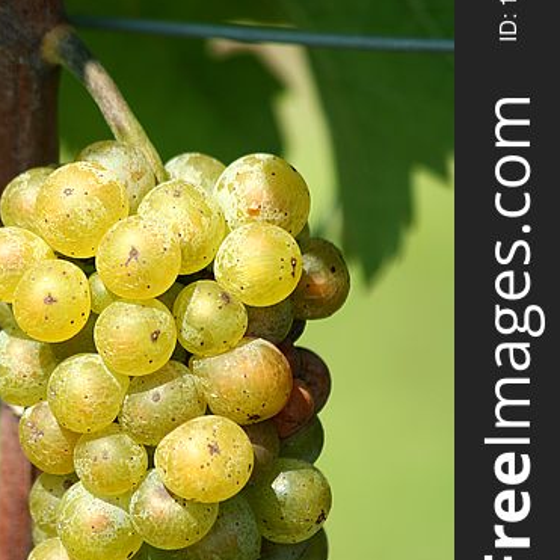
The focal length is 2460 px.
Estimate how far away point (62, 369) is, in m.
0.407
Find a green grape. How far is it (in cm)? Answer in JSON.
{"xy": [245, 381], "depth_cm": 39.7}
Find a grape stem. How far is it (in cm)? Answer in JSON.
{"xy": [100, 89], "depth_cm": 41.8}
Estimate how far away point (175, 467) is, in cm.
39.5
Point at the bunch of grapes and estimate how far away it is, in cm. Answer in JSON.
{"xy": [166, 414], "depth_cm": 40.1}
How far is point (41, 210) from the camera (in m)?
0.404
